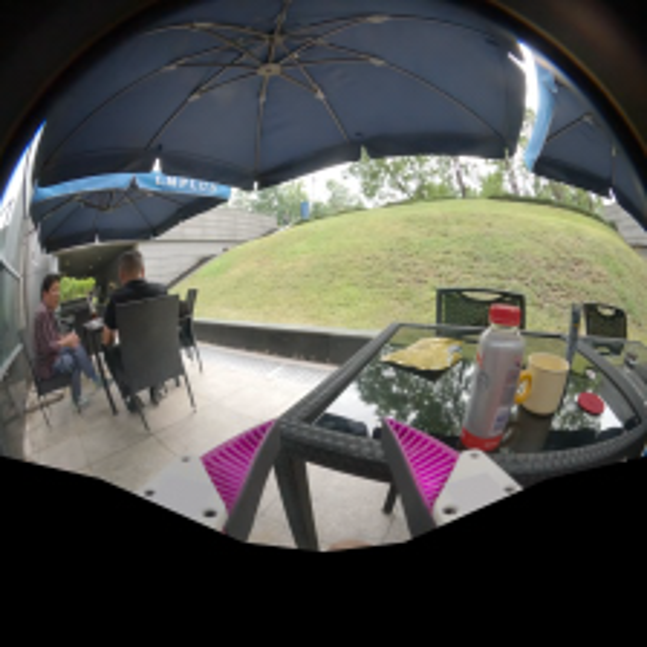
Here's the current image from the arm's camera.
What depth would a depth sensor at the camera report for the grass slope seen at (376, 261)? 4.06 meters
what depth is the paved floor seen at (203, 405) at 1.70 meters
Depth comparison between the red cap seen at (504, 316) and the spot at (258, 374): which is farther? the spot at (258, 374)
Where along the depth axis is the spot at (498, 284), counting from the camera? 2.86 meters
The spot at (192, 272) and the spot at (434, 186): which one is nearer to the camera? the spot at (434, 186)
